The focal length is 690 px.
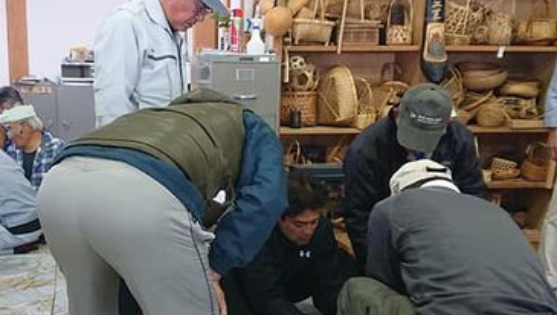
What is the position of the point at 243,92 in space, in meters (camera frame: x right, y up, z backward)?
(-0.20, 0.36, -3.90)

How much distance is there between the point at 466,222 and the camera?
5.98 ft

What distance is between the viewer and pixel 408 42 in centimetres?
416

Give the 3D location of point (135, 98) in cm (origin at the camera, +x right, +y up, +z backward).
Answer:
(-54, 22, -258)

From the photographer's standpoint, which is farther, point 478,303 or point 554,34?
point 554,34

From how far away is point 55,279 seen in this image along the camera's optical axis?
3.20 meters

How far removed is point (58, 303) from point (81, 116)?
305cm

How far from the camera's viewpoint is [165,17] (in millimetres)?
2497

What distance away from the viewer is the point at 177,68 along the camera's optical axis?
2611 mm

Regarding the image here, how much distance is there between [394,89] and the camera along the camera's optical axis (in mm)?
4250

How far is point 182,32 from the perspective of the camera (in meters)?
2.63

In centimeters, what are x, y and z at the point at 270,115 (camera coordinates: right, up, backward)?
(-5, 24, -400)

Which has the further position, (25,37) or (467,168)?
(25,37)

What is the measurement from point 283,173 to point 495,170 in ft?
8.79

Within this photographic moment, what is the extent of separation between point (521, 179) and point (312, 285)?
2.01 metres

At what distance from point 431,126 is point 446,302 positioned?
917 millimetres

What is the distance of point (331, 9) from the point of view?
14.0ft

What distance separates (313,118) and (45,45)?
542 centimetres

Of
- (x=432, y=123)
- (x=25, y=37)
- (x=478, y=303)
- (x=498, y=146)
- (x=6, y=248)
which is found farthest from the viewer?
(x=25, y=37)

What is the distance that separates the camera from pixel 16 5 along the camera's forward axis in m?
8.24

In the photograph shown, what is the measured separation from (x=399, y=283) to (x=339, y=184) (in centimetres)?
198

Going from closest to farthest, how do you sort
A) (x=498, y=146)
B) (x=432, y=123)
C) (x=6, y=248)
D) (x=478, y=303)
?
1. (x=478, y=303)
2. (x=432, y=123)
3. (x=6, y=248)
4. (x=498, y=146)

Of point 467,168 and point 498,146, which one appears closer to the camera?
point 467,168
